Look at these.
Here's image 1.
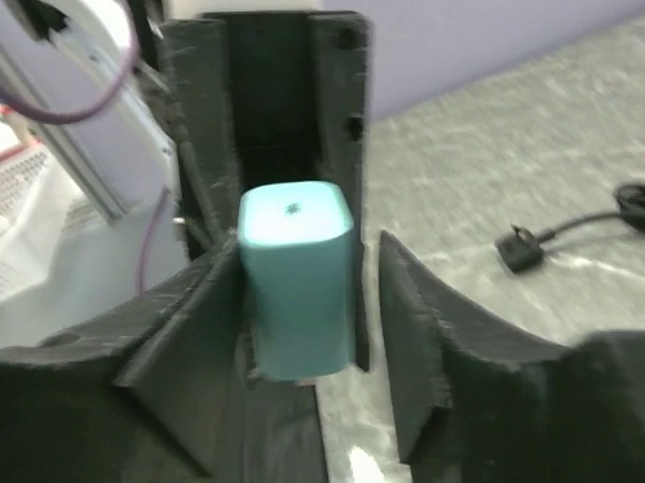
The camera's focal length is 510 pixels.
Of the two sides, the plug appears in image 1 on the right.
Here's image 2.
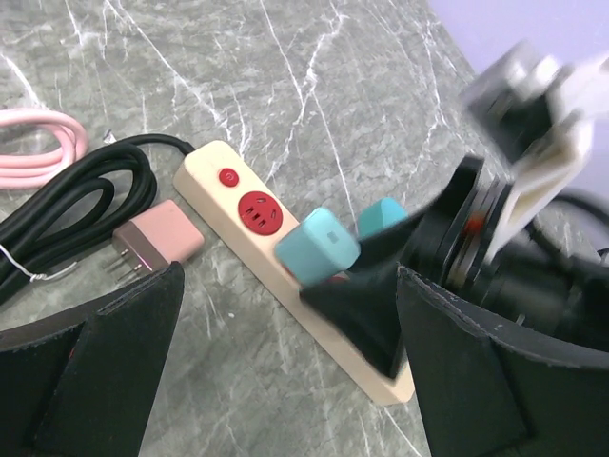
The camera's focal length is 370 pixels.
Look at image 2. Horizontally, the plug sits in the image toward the left.
